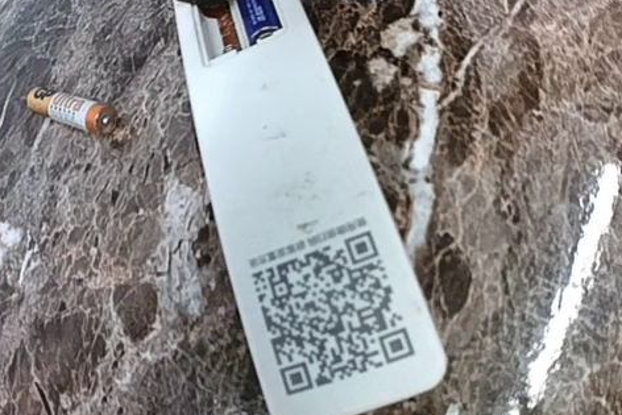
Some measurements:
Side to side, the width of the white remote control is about 3cm.
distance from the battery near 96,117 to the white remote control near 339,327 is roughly 10cm
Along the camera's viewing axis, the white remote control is 8cm out.
